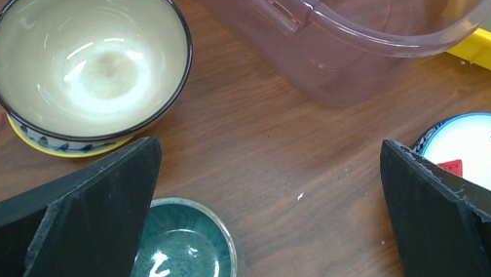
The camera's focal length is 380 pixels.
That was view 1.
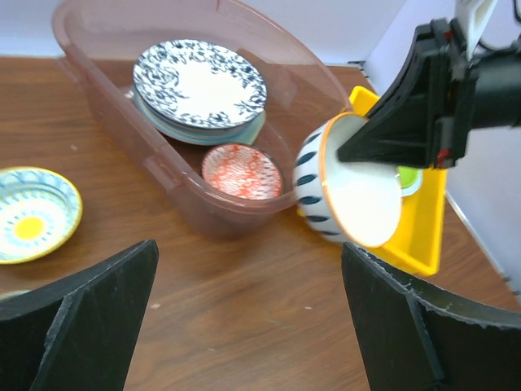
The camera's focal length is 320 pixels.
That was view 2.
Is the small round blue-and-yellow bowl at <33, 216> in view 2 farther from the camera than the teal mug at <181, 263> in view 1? yes
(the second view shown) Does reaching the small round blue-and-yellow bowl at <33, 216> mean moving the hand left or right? left
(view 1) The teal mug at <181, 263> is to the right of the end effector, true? no
